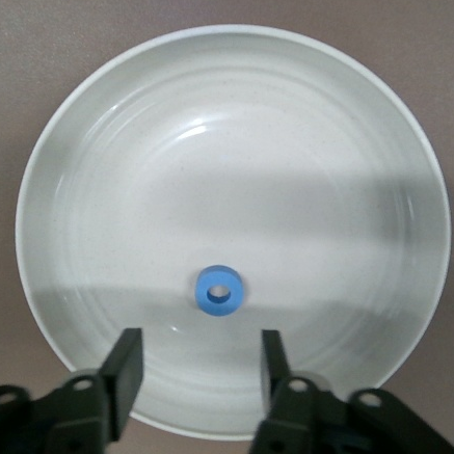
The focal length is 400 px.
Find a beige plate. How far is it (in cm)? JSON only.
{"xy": [311, 142], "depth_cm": 19.4}
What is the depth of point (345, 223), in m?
0.203
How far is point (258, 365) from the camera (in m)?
0.220
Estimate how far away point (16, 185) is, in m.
0.204
